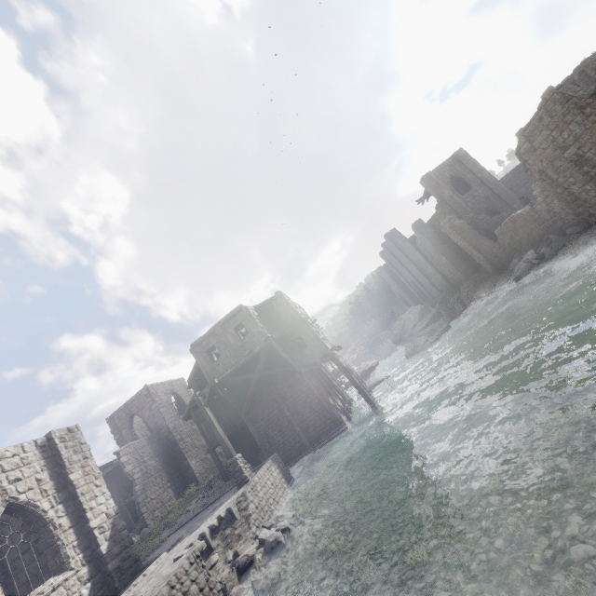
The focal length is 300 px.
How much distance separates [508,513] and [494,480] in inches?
39.7

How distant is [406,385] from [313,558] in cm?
1421

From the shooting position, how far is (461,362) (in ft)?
52.3

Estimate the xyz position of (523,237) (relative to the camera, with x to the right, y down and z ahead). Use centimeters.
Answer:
(1761, -468, 2323)

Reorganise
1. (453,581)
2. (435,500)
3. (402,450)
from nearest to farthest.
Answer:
(453,581) → (435,500) → (402,450)

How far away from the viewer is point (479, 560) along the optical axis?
15.3 feet

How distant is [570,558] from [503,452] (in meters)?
3.06

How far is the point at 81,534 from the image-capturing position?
1139 cm

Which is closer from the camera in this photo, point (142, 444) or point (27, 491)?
point (27, 491)

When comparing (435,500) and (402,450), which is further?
(402,450)

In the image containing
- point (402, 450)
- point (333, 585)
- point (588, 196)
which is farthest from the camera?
point (588, 196)

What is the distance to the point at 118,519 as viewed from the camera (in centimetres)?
1250

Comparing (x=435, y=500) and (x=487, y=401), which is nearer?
(x=435, y=500)

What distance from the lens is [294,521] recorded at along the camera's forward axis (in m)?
9.69

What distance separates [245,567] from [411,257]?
140 feet

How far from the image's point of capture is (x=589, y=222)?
1819cm

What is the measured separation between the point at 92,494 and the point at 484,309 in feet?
82.2

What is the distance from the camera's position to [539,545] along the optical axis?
422 centimetres

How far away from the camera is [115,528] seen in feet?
39.8

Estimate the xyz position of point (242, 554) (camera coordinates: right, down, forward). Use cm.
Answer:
(-162, 750, 871)

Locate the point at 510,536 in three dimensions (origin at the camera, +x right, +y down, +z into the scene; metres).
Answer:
(3.34, 3.75, 4.68)

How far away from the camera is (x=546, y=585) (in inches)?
147

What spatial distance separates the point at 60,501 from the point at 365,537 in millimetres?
11858
